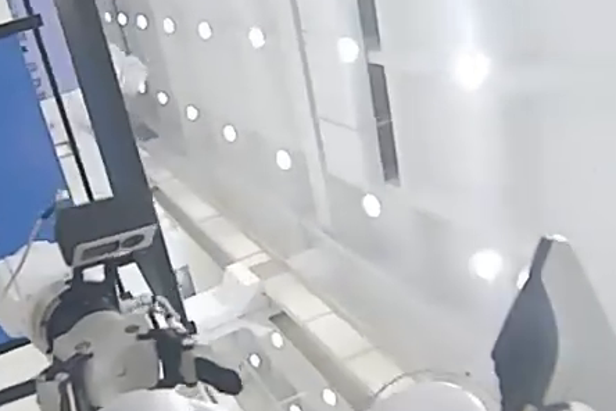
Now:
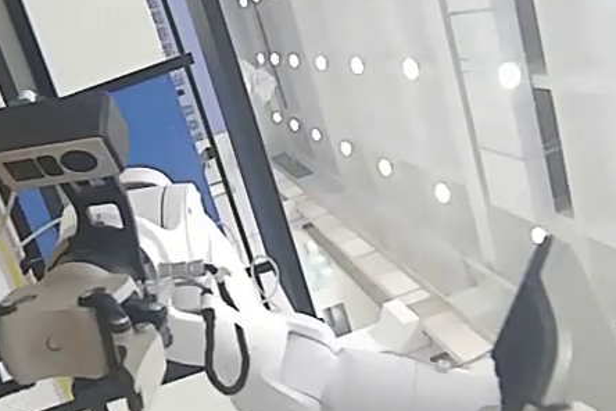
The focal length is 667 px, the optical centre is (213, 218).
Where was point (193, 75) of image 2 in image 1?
[42, 37]
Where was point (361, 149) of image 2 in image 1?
[206, 114]
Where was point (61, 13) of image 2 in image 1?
out of view
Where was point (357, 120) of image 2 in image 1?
[203, 85]
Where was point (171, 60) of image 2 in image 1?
[18, 20]
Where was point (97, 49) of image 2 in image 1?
out of view
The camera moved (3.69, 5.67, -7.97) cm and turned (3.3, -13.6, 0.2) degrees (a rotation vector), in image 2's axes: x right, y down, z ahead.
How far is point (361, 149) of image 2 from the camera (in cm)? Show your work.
In image 1: (206, 114)
Lens distortion: small
Corrected for the turn = (206, 114) rotated by (-3.3, 13.6, -0.2) degrees = (366, 151)
Shift in x = 366 - 361 = 5 px, too small to triangulate
Estimated depth: about 751.1 cm
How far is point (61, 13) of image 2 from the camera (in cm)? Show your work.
In image 1: out of view, so can't triangulate
Estimated depth: about 301.3 cm
